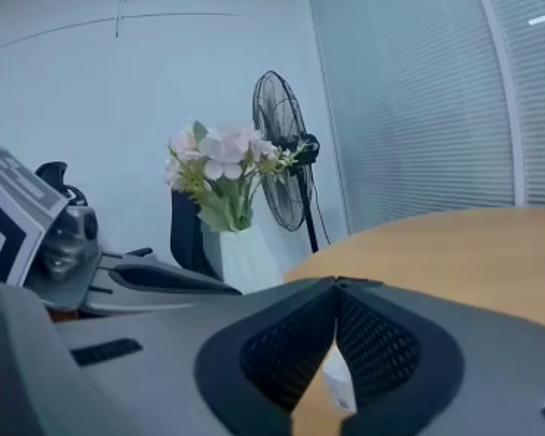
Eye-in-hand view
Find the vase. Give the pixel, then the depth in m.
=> (248, 254), 0.259 m
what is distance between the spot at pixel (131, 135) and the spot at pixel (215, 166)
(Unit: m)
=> I get 1.440 m.
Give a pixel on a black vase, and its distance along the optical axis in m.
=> I can't answer that: there isn't a black vase in the photo.
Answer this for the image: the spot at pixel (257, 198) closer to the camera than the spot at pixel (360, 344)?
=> no
